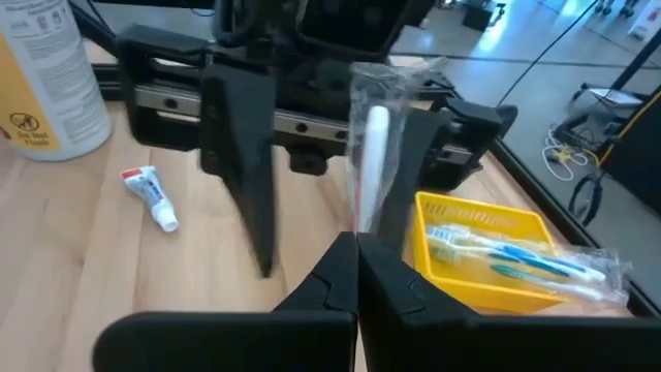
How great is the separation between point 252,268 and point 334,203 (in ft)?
0.435

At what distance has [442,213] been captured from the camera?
1.282 ft

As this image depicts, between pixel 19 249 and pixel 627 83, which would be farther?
pixel 627 83

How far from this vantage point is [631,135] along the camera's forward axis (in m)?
1.863

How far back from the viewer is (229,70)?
0.133m

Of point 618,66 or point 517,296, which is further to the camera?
point 618,66

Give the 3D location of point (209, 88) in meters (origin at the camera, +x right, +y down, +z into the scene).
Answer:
(-0.047, -0.040, 0.132)

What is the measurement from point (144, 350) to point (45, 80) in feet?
1.347

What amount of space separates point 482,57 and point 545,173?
1611 mm

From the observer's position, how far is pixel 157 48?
135 millimetres

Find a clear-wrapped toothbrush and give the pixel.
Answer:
[374,156]

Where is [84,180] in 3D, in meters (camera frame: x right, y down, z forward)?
(-0.277, -0.010, 0.377)

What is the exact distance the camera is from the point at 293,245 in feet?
1.206

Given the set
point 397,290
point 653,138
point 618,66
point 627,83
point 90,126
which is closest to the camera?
point 397,290

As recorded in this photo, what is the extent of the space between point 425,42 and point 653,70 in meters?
2.255

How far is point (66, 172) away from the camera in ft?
1.249

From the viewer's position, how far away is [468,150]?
7.30 inches

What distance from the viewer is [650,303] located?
38.0 cm
